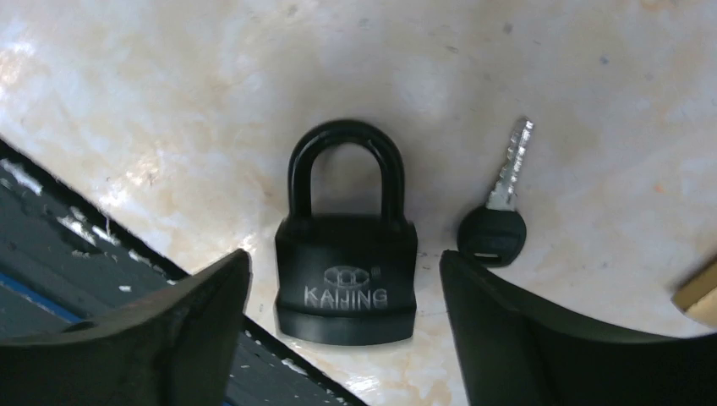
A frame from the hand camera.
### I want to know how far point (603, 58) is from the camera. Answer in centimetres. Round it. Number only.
11

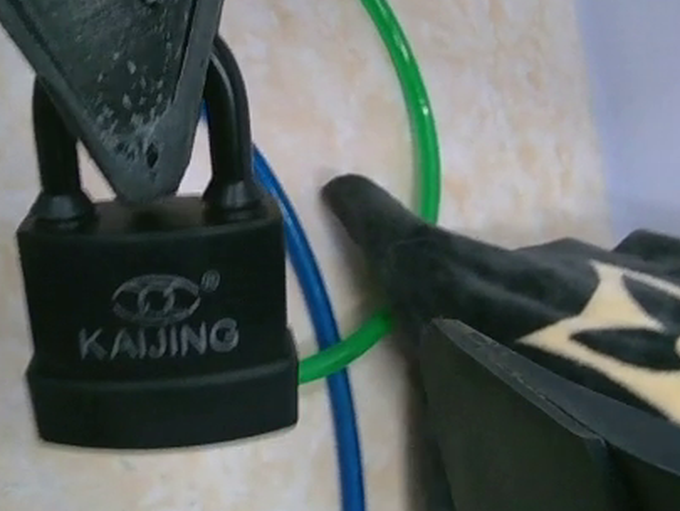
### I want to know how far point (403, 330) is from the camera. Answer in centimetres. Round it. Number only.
40

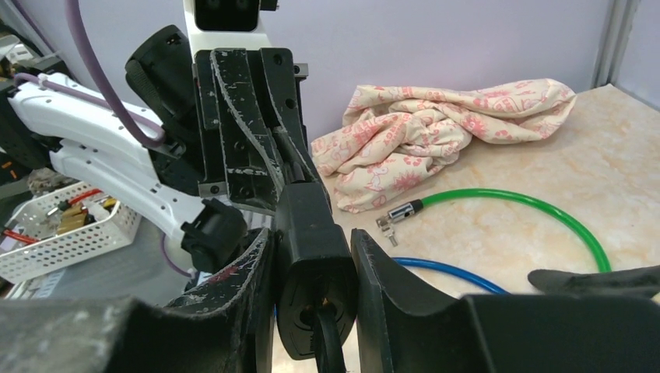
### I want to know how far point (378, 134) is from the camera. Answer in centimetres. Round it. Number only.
62

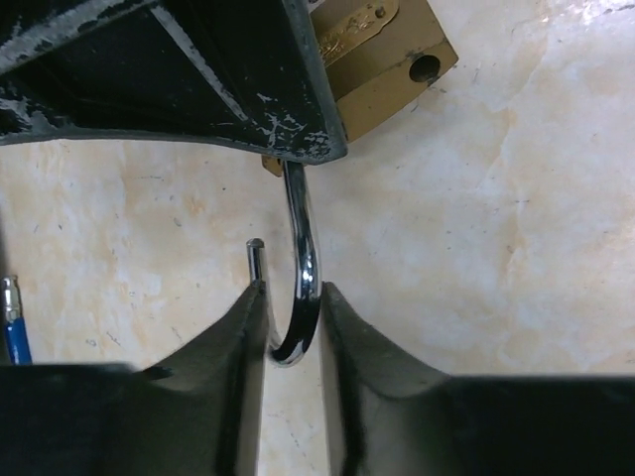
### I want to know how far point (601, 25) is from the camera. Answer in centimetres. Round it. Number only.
13

